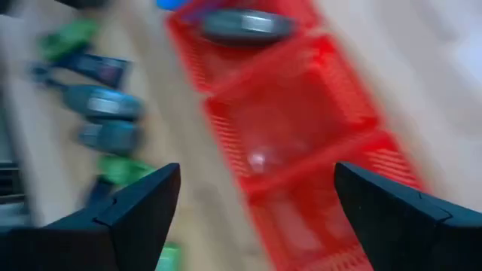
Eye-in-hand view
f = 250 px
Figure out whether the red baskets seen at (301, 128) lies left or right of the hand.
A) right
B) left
A)
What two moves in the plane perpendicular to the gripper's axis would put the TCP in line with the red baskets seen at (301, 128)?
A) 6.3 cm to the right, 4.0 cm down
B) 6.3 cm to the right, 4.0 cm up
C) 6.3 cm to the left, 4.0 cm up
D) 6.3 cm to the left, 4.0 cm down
A)
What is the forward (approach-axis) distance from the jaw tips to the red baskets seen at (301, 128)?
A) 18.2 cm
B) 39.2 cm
A)
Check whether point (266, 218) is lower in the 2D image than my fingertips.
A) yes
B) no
A)
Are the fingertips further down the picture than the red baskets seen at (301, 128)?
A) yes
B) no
A)
